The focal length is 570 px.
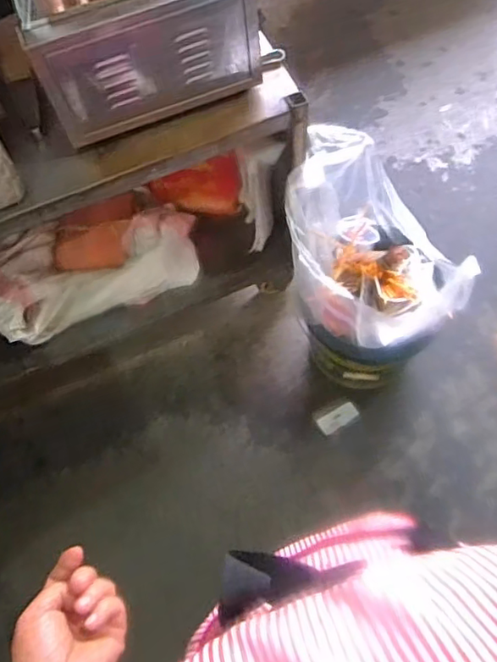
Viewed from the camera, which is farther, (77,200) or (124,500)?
(124,500)

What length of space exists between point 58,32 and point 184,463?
101.7 centimetres

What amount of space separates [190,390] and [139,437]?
17.2 cm

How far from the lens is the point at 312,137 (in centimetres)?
115.0

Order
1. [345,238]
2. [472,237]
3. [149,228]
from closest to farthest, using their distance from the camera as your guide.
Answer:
[345,238], [149,228], [472,237]

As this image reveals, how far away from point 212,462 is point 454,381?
2.138 feet

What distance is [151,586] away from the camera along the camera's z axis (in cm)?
136.4

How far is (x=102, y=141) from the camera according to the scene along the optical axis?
95.0cm

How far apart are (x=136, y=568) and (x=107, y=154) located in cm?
95.0

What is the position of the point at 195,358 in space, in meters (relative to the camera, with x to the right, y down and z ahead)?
(-0.140, 0.071, 1.532)

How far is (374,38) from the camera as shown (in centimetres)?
210.1

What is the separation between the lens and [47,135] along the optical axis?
3.298ft

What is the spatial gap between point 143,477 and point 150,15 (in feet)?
3.42

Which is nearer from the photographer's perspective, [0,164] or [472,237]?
[0,164]

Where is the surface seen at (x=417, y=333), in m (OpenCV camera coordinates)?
(0.307, 0.004, 1.037)

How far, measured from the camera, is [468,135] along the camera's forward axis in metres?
1.79

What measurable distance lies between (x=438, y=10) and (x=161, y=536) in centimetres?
206.3

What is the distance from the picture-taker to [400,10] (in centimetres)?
207.4

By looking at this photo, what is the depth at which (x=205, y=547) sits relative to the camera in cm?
139.8

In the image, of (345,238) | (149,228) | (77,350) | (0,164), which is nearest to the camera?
(0,164)

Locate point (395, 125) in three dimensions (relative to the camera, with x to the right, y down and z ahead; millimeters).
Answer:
(481, -670, 1828)

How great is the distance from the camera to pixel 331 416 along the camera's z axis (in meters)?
1.45

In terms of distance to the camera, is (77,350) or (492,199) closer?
(77,350)
